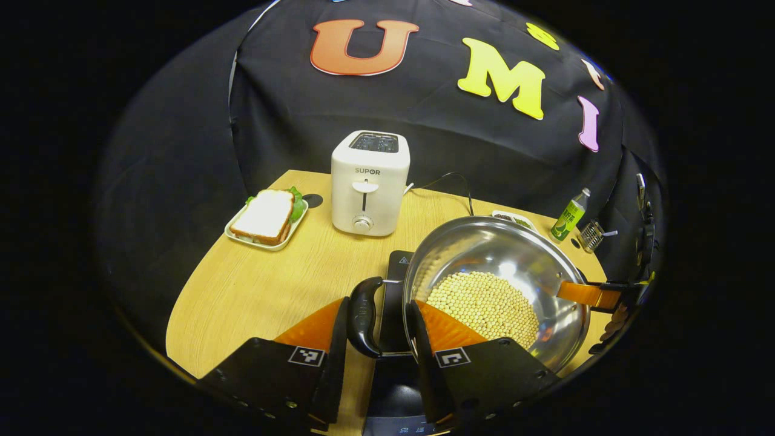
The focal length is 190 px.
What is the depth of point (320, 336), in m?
0.086
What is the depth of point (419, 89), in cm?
41.8
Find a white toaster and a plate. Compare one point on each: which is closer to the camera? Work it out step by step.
White toaster: at (370, 156), depth ≈ 25.1 cm
Plate: at (294, 224), depth ≈ 31.7 cm
Compare the depths: 25.1 < 31.7
Closer: white toaster
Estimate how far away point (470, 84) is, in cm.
39.9
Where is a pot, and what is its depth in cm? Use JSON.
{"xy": [482, 244], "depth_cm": 23.5}
